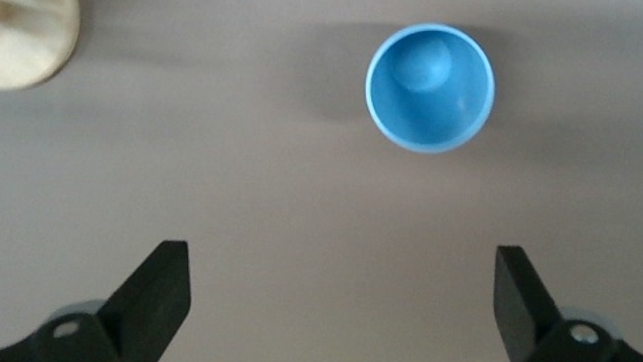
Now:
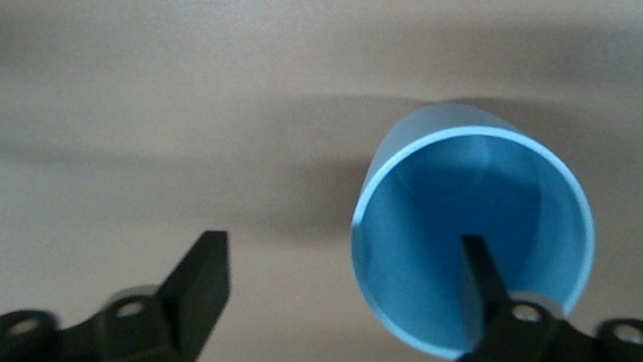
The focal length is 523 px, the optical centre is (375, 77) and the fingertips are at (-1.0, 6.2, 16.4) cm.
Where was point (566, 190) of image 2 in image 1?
[484, 72]
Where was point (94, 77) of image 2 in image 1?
[197, 9]
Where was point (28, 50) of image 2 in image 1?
out of view
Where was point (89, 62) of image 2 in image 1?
out of view
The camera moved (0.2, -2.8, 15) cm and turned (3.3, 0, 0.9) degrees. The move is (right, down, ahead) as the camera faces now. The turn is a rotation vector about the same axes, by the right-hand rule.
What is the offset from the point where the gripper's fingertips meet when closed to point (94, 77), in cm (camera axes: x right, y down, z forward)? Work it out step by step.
Same point in image 1: (197, 9)
Lens distortion: small
Corrected for the turn = (197, 9) rotated by (-3.3, 0, -0.9) degrees = (197, 42)
Shift in x = 197 - 94 = 103 px
Pixels from centre = 197 - 375 = -178 px
Depth = (focal length × move right - pixels from centre × move ahead) / shift = (523 × 0.2 - (-178) × 15) / 103 = (104.6 - (-2670)) / 103 = 2774.6 / 103 = 26.9 cm
Right of the camera = (x - centre x) × depth / focal length = (94 - 375) × 26.9 / 523 = -14.5 cm
Down from the camera = (y - centre y) × depth / focal length = (77 - 77) × 26.9 / 523 = 0.0 cm
Offset = (right, down, depth) - fingertips = (-14.5, 0.0, 26.9) - (-1.0, 6.2, 16.4) = (-13.5, -6.2, 10.5) cm
Between the fingers? no
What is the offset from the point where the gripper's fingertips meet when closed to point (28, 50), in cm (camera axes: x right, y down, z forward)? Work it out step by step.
Same point in image 1: out of view, so can't triangulate
Depth ≈ 26.7 cm
Right of the camera ≈ -17.9 cm
Down from the camera ≈ -1.4 cm
Offset = (right, down, depth) - fingertips = (-17.9, -1.4, 26.7) - (-1.0, 6.2, 16.4) = (-16.9, -7.6, 10.3) cm
Between the fingers? no
